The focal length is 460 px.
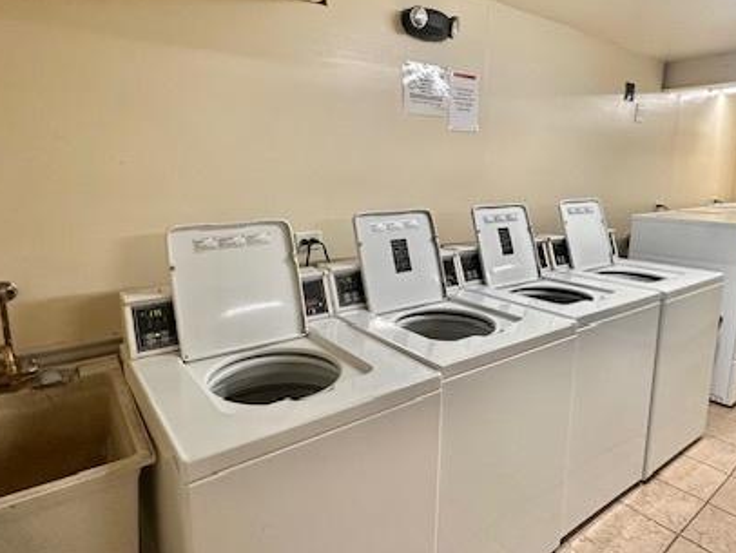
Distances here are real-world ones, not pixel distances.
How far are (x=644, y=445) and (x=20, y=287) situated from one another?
2346mm

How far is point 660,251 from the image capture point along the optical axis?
2827 millimetres

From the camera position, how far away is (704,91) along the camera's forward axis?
3565 millimetres

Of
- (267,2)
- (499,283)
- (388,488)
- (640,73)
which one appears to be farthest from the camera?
(640,73)

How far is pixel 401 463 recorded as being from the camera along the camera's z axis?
111 centimetres

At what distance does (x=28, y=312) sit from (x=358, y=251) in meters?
1.01

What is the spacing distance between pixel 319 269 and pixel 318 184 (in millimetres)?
394

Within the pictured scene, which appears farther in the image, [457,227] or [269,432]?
[457,227]

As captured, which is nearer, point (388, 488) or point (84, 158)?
point (388, 488)

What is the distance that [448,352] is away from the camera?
4.07 feet

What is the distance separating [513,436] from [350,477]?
1.93ft

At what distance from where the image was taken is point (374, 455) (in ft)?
3.47

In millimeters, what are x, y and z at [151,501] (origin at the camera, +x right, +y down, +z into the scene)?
(-522, 539, 1167)

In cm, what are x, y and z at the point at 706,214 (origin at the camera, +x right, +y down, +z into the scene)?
(225, -42, 299)

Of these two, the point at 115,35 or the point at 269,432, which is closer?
the point at 269,432

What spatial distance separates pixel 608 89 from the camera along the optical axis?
2.88 metres

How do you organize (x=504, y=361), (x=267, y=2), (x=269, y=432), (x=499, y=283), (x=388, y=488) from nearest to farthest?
(x=269, y=432) < (x=388, y=488) < (x=504, y=361) < (x=267, y=2) < (x=499, y=283)

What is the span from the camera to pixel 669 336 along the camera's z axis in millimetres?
1886

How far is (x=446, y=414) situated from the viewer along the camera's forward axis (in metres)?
1.20

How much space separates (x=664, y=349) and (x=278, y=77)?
1860 millimetres

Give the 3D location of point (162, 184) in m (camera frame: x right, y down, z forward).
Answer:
(-0.66, -0.30, 1.50)

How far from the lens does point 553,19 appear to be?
7.98ft

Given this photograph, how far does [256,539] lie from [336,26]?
1684 mm
